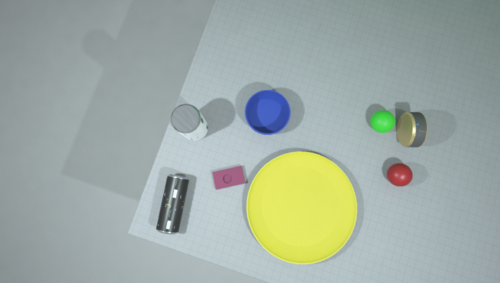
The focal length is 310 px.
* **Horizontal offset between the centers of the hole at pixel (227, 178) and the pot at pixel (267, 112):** 7.4 inches
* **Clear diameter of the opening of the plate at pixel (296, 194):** 10.2 inches
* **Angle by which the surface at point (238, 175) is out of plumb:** 90 deg
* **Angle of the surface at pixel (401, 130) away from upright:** 0 deg
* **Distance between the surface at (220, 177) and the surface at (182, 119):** 7.1 inches
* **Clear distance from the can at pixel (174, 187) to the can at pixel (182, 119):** 3.6 inches
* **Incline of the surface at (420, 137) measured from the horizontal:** 34 deg
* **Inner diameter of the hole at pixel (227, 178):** 0.9 inches
